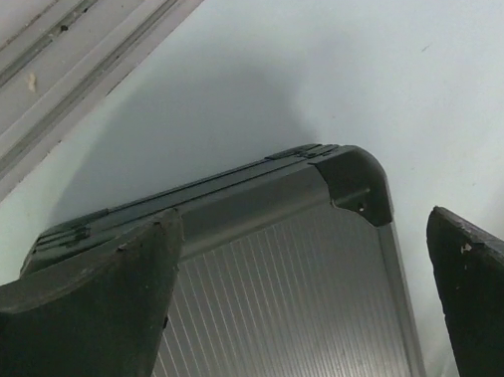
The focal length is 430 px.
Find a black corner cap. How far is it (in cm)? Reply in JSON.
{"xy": [350, 169], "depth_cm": 25.9}
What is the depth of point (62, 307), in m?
0.075
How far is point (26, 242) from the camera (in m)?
0.262
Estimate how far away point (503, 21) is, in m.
0.456
